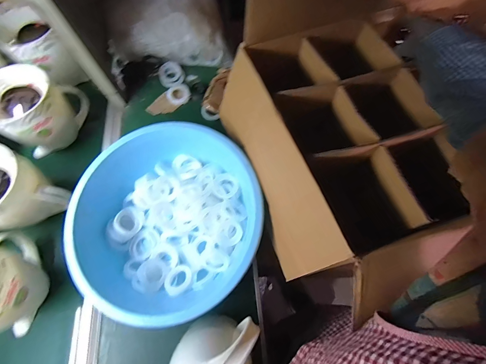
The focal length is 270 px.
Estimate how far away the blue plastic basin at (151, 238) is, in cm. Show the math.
Edge pixels: (162, 122), (162, 328)
True size ≈ 43.9 cm
Apparent size = 328 − 122 = 206 px
Distance = focal length × true size / apparent size = 270 × 43.9 / 206 = 57.5 cm
